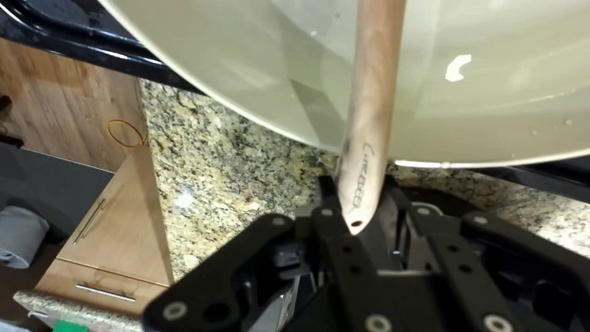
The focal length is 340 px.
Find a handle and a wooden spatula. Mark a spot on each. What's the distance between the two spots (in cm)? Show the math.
Handle: pixel (86, 225), depth ≈ 130.7 cm
Wooden spatula: pixel (359, 175), depth ≈ 15.2 cm
Offset across the image ≈ 86.9 cm
Depth offset = 130.7 − 15.2 = 115.5 cm
Total distance = √(offset across the image² + depth offset²) = √(86.9² + 115.5²) = 144.5 cm
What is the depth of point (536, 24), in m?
0.15
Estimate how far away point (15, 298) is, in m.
1.11
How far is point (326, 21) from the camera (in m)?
0.17
